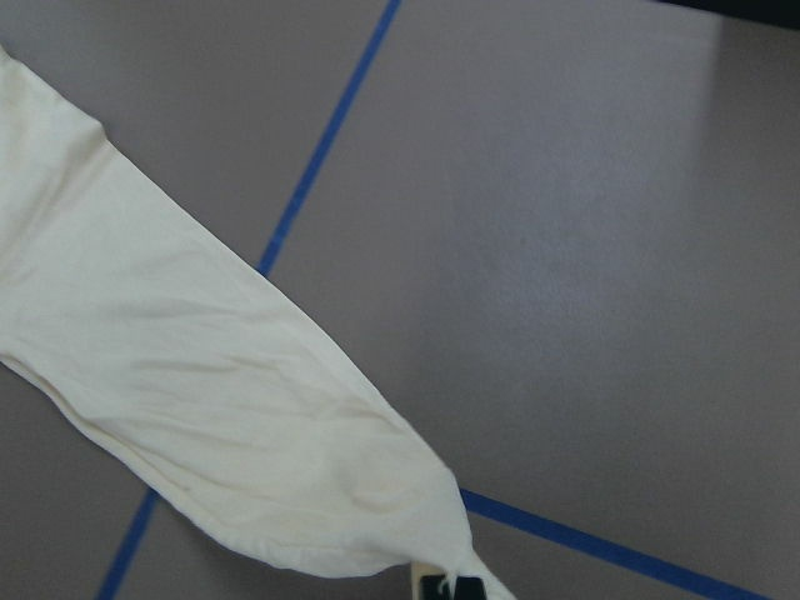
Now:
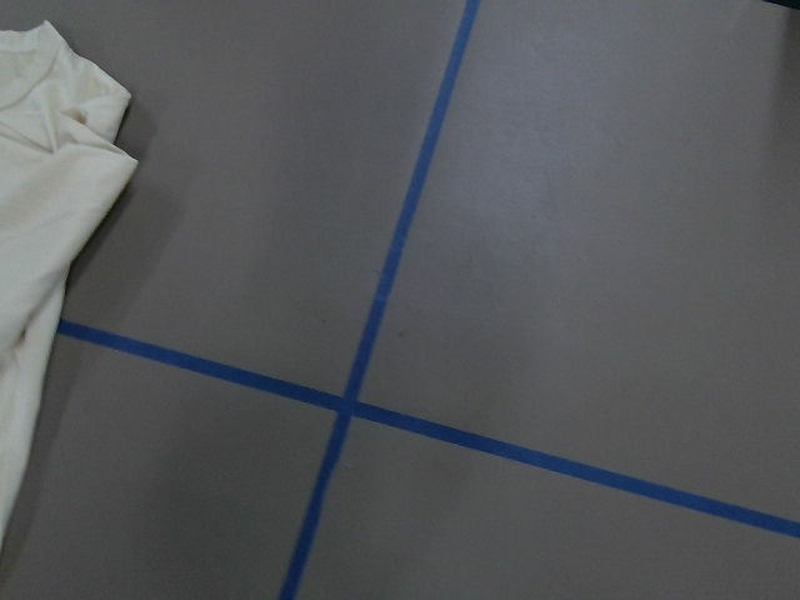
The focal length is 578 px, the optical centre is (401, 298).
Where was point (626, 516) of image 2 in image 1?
out of view
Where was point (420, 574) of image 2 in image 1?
out of view
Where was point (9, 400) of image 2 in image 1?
out of view
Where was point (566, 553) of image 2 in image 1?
out of view
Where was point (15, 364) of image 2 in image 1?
out of view
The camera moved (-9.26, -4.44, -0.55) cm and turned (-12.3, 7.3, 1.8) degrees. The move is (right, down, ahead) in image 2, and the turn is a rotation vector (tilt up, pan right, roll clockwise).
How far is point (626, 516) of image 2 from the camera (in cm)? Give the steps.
Same point in image 1: out of view, so can't triangulate
Depth ~ 38.0 cm
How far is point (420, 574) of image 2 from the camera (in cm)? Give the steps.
Same point in image 1: out of view, so can't triangulate
Depth ~ 36.8 cm
